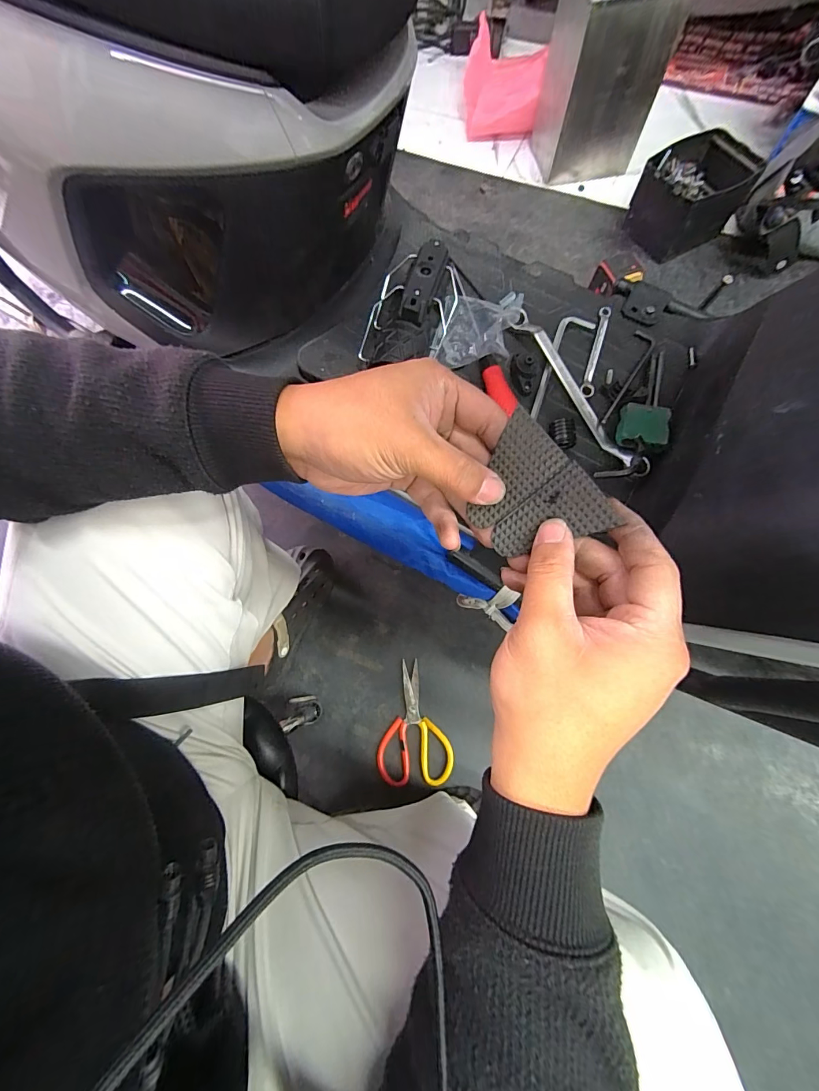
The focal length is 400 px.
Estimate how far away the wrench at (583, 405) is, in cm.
47.6
